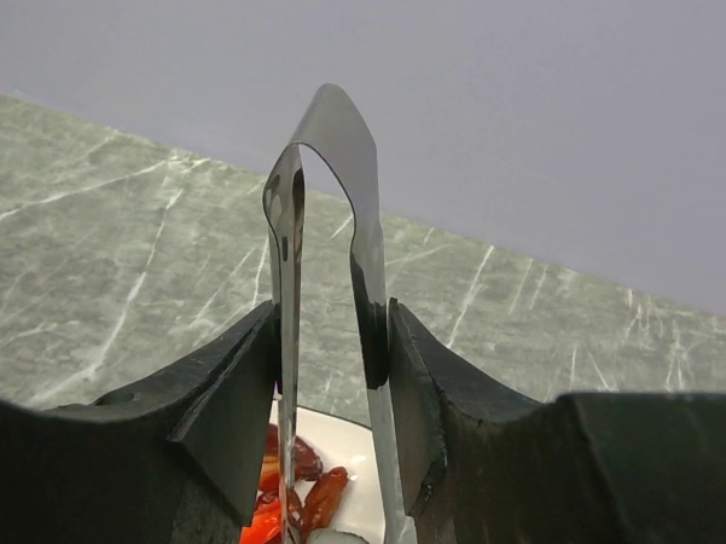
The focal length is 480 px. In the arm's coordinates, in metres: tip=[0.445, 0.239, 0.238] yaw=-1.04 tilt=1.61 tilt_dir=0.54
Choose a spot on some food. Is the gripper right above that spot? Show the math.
Food: pixel (313, 514)
Spot straight below the gripper: (331, 313)
Offset right in the image ≈ 0.019 m (as if seen from straight overhead; perspective puts the point's pixel left of the landing spot)
Offset up in the image ≈ -0.011 m
Image right, in the arm's axes = (cos(yaw), sin(yaw)) = (cos(-1.04), sin(-1.04)) = (0.506, -0.862)
Image up, in the arm's axes = (-sin(yaw), cos(yaw)) = (0.862, 0.506)
Move = offset right × image right + offset up × image up = 0.019 × (0.506, -0.862) + (-0.011) × (0.862, 0.506) = (0.000, -0.022) m
Target = tip + move = (0.445, 0.239) + (0.000, -0.022) = (0.445, 0.217) m
Distance to move = √(0.000² + (-0.022)²) = 0.022 m
Lined up (within 0.02 m)? 0.022 ≥ 0.02, so no
